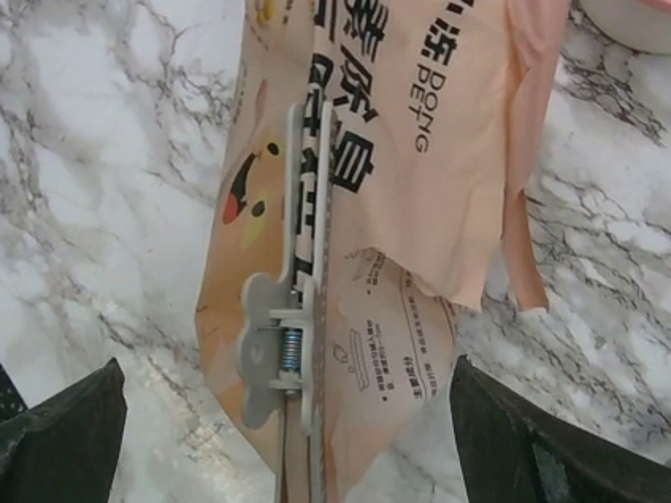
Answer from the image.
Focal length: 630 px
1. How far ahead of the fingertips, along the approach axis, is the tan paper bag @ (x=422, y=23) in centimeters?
14.5
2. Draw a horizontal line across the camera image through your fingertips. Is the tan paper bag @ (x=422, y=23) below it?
no
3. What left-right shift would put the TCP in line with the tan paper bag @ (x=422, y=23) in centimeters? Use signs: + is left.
-4.8
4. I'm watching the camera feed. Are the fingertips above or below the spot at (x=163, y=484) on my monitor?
above
